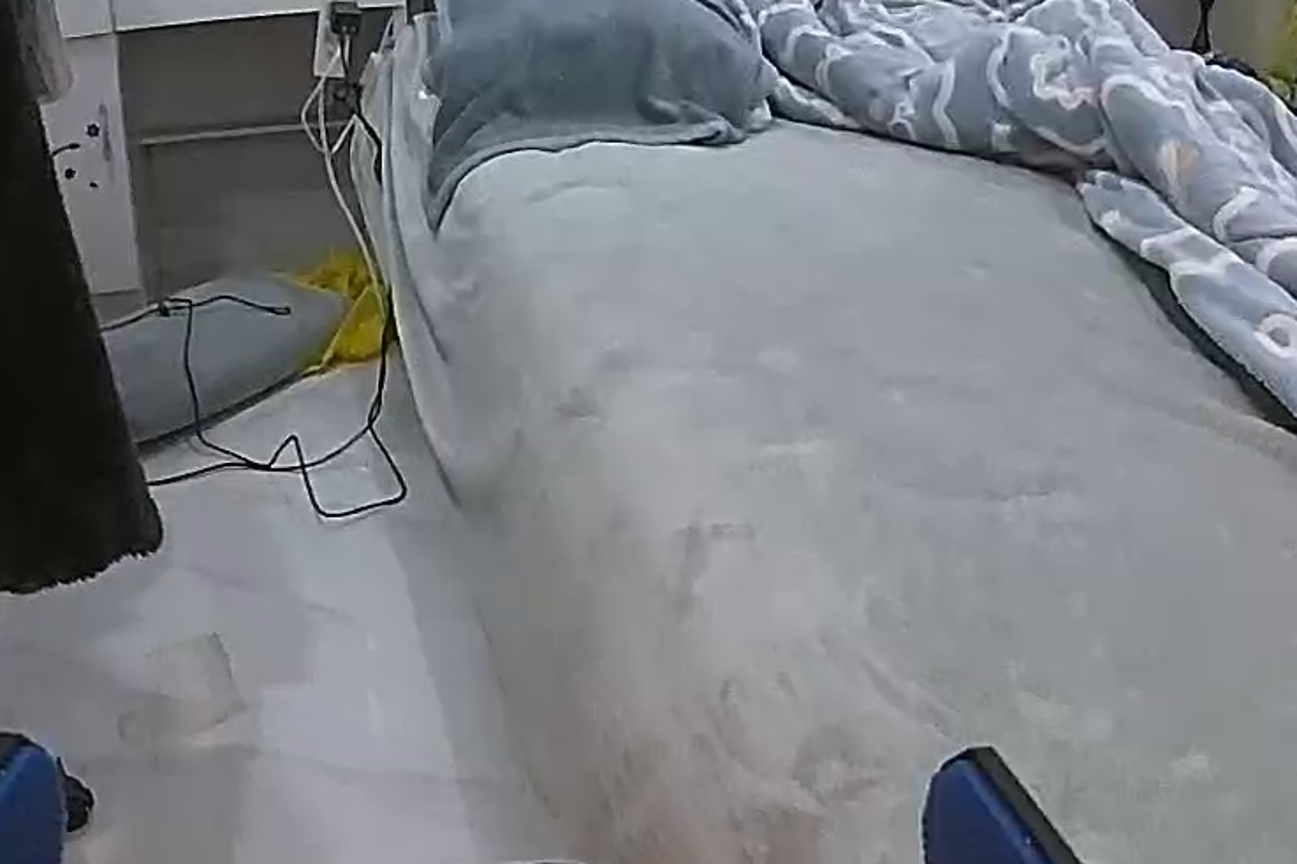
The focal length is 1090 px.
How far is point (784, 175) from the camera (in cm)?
101.6
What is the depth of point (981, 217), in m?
0.914
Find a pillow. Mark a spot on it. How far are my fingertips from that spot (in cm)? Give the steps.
Where the fingertips would meet: at (486, 728), depth ≈ 13.1 cm
Pillow: at (548, 55), depth ≈ 119.8 cm
Forward = object depth − fingertip depth = 119.8 − 13.1 = 106.7 cm
Right of the fingertips ≈ 6.9 cm
Down from the fingertips ≈ -48.8 cm
Total distance = √(forward² + right² + down²) = √(106.7² + 6.9² + (-48.8)²) = 117.5 cm
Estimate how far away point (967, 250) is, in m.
0.826
